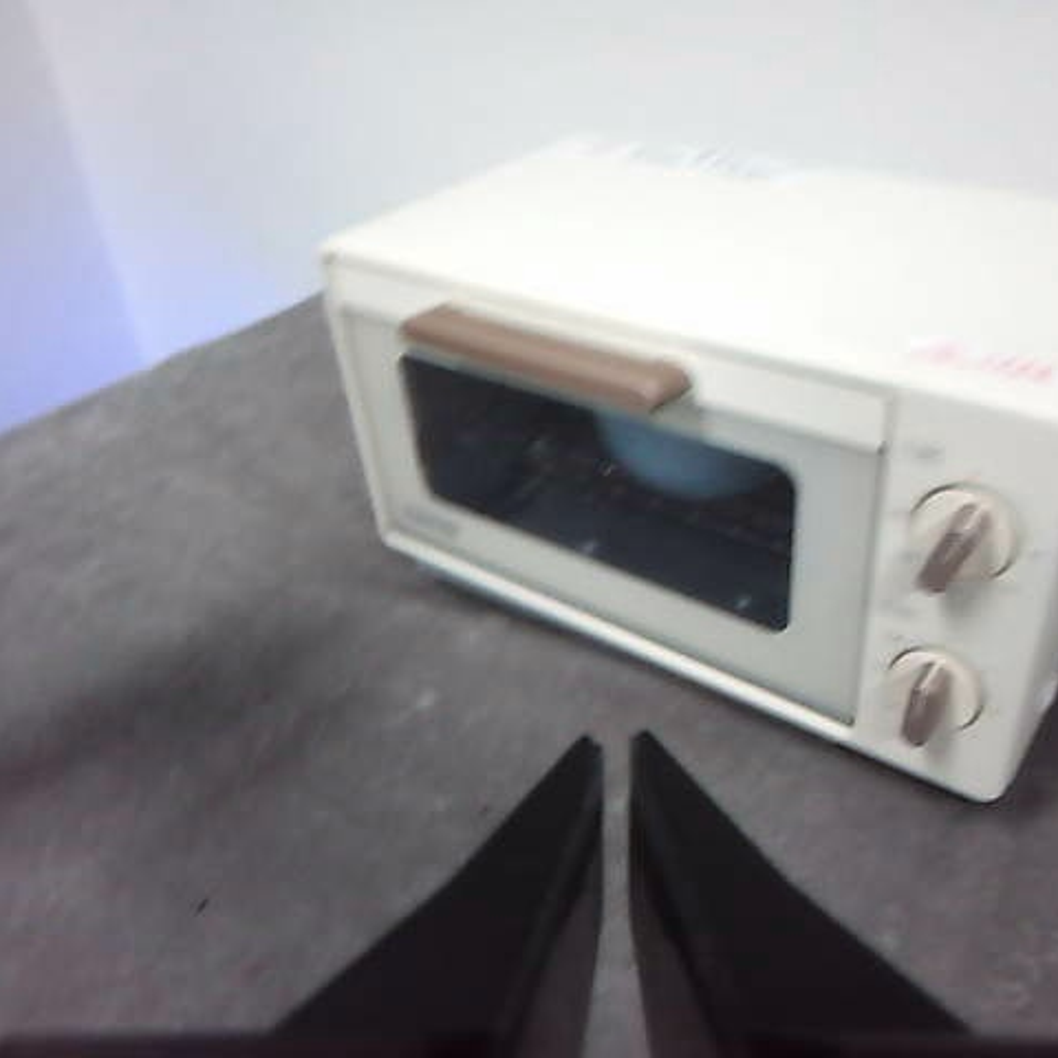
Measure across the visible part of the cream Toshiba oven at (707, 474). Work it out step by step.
Actual size ≈ 27.0 cm
Edge pixels: (660, 664), (785, 170)
Apparent size = sqrt((785 - 660)^2 + (664 - 170)^2) = 510 px
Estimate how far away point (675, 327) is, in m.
0.39
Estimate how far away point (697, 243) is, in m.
0.46
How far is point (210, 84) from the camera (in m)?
1.00
